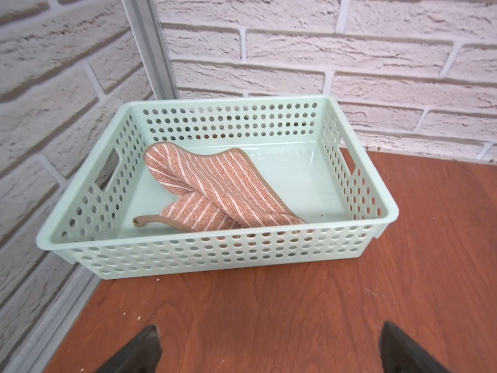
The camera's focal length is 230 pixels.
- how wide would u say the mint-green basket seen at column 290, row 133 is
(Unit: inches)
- about 13.2 inches
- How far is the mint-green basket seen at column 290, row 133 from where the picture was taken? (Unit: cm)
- about 40.6 centimeters
